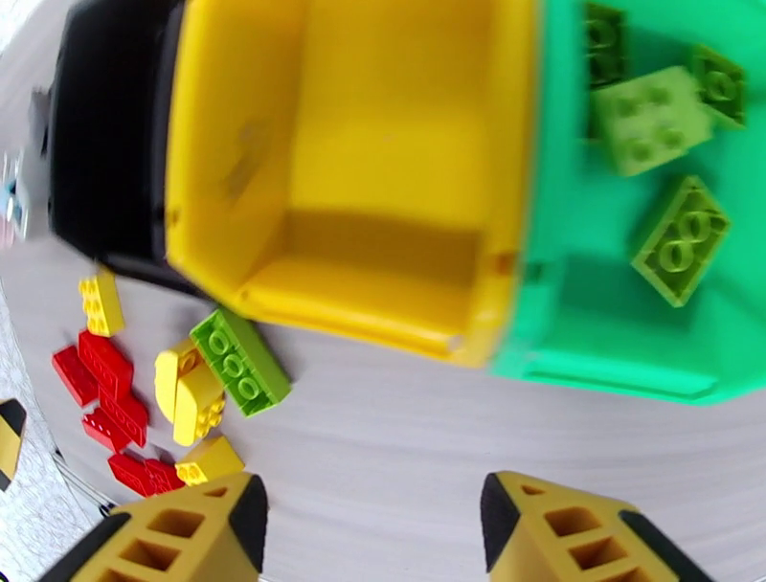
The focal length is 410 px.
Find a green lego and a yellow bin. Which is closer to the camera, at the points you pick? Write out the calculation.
Green lego: pixel (239, 362), depth ≈ 21.9 cm
Yellow bin: pixel (374, 163), depth ≈ 17.9 cm
Compare the depths: 17.9 < 21.9
Closer to the camera: yellow bin
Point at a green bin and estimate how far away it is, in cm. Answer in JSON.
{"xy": [613, 316], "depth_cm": 16.5}
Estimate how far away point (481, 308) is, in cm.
11.0
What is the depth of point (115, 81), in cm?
17.4
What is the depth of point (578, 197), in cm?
15.6
